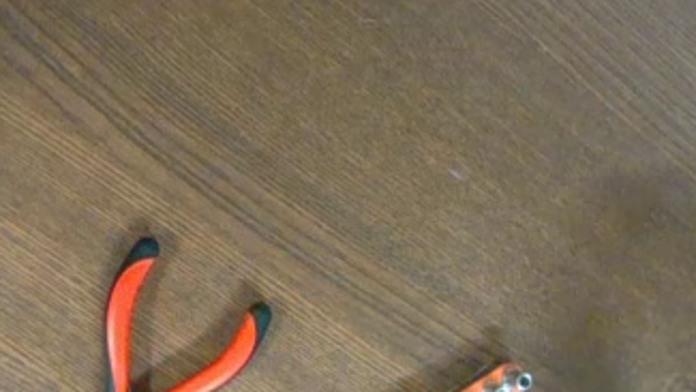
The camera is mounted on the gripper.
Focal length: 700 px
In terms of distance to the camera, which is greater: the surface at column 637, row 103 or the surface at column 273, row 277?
The surface at column 637, row 103.

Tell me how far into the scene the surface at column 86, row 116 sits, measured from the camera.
12 in.

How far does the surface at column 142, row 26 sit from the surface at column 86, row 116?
2 in.

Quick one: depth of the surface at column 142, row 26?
13 in.

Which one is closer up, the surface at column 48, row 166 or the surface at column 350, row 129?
The surface at column 48, row 166.

